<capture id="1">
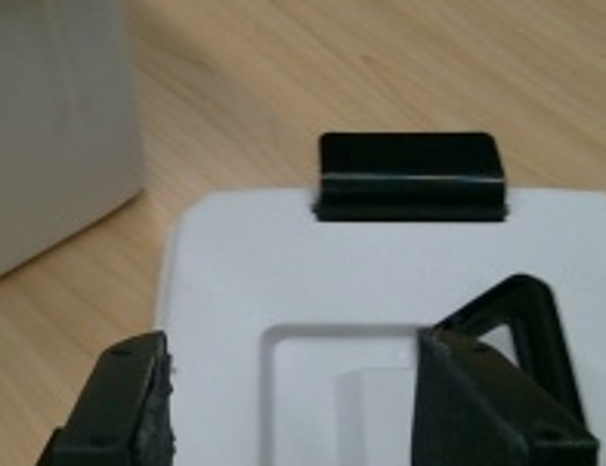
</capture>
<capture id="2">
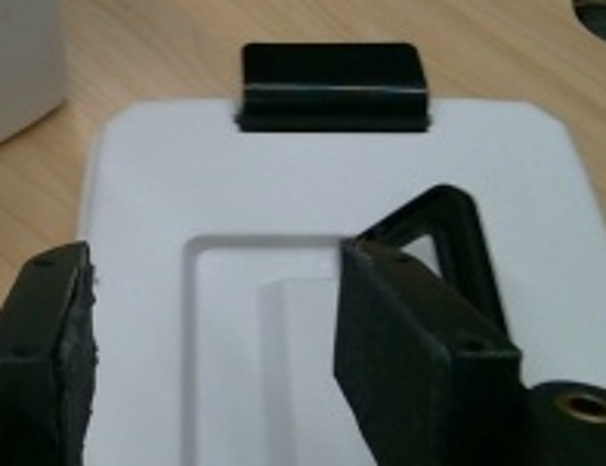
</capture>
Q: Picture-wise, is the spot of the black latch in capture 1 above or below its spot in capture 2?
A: below
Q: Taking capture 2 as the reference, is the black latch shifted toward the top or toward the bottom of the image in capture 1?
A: toward the bottom
